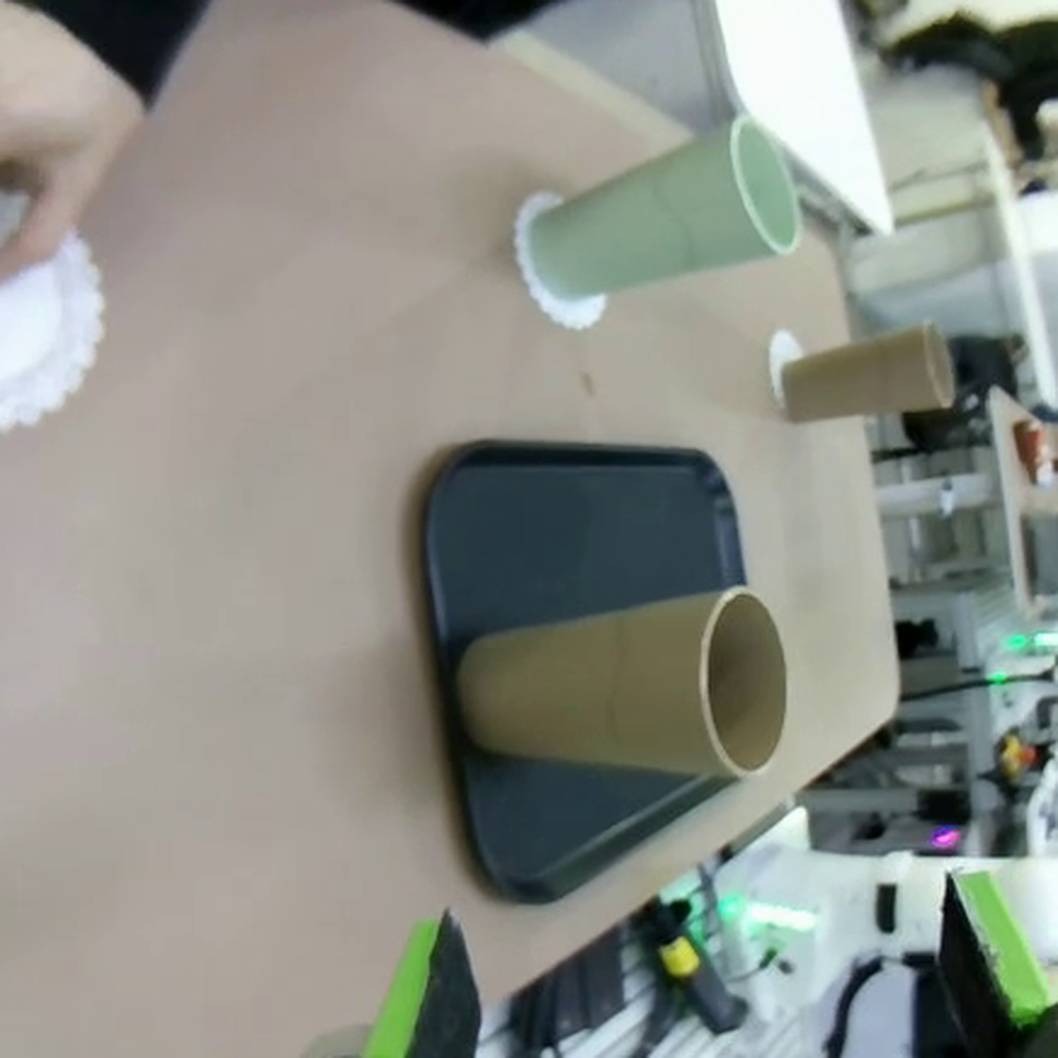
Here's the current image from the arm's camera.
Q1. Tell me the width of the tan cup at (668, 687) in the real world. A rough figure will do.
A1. 72 mm

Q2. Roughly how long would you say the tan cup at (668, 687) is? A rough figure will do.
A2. 163 mm

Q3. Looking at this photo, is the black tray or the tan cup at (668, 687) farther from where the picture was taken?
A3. The black tray

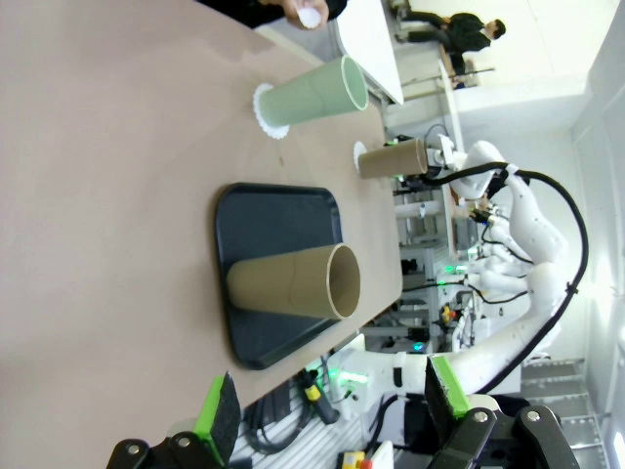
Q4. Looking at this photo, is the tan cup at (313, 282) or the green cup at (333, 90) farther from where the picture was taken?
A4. The green cup

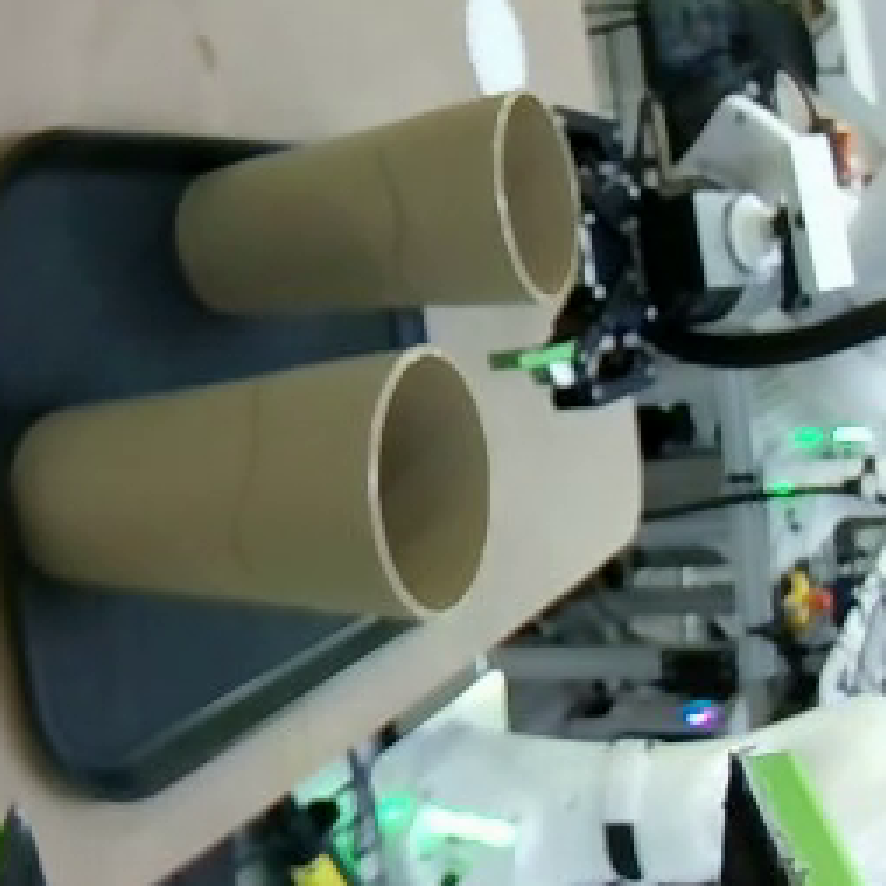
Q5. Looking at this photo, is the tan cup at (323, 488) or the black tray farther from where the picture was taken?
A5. The black tray

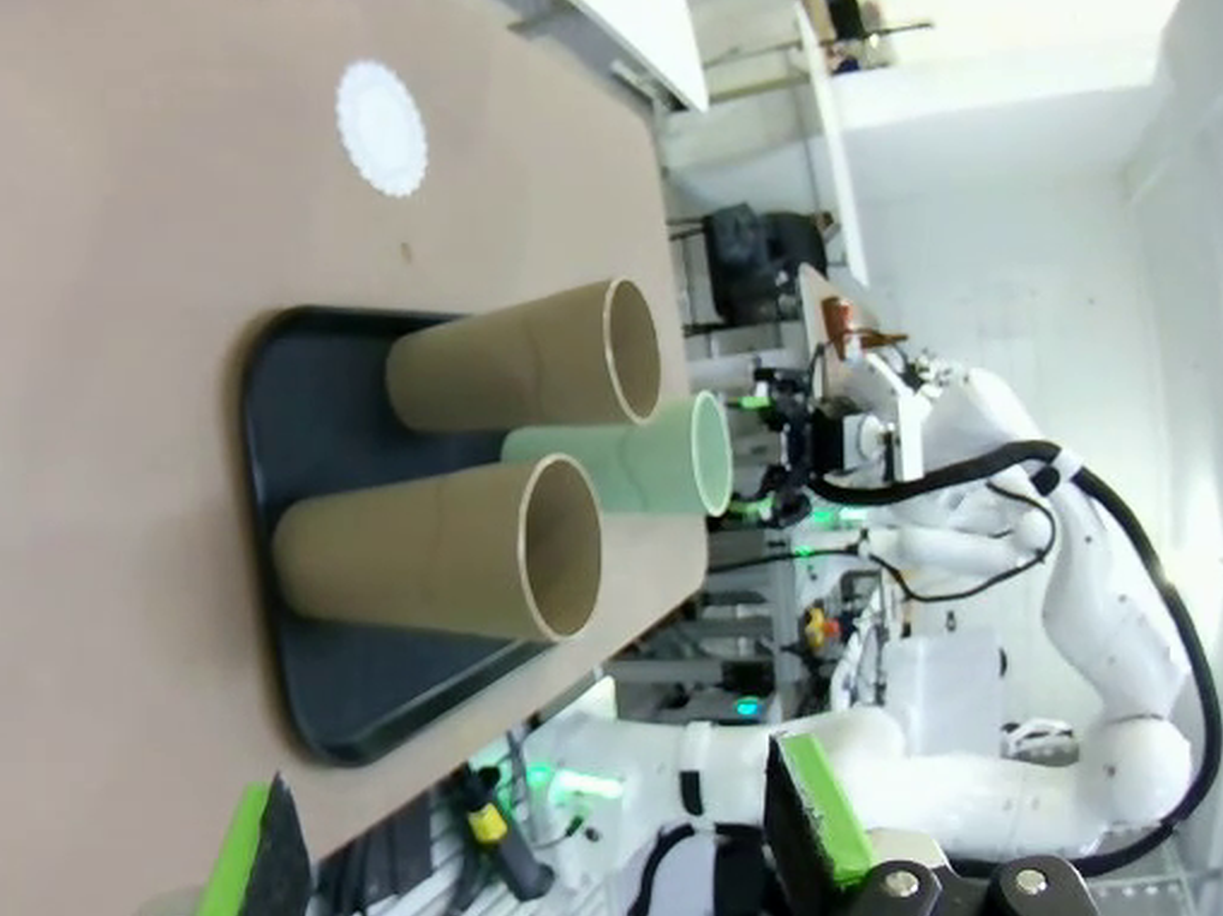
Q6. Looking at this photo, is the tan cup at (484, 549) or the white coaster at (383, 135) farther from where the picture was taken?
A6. The white coaster

